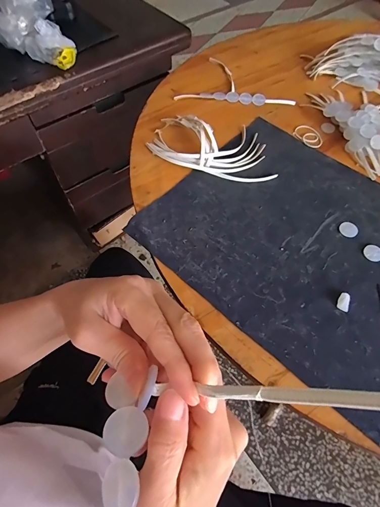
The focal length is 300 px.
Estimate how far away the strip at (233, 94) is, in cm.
63.0
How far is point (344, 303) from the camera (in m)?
0.385
